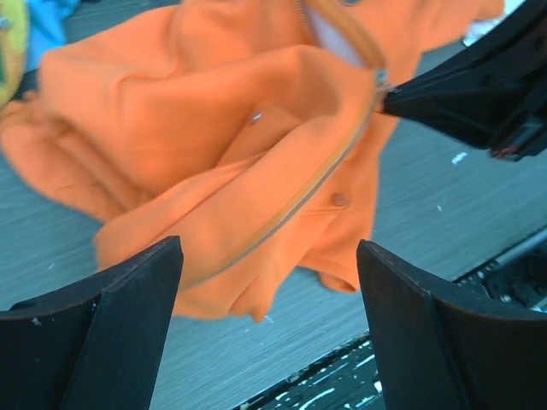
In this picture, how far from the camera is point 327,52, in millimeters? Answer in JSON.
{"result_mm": 252}
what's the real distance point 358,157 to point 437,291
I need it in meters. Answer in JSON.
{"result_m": 0.329}
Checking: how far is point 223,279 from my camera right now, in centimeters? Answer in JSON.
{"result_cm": 25.6}
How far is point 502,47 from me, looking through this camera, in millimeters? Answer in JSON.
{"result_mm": 184}
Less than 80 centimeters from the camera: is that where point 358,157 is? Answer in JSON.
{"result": true}
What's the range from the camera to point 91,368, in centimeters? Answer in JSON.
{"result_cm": 7.4}
